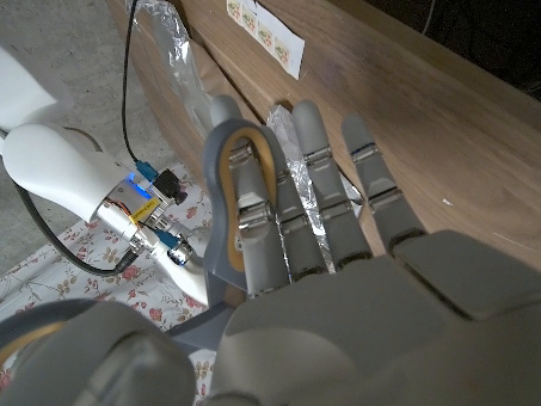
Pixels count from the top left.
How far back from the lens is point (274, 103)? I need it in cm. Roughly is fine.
30 cm.
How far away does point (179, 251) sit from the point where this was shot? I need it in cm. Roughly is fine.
30 cm.
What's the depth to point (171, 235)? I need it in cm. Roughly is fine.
30 cm.
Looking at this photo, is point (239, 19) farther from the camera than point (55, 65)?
No.
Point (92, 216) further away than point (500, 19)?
No.
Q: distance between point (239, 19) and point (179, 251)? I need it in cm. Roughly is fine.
23 cm.
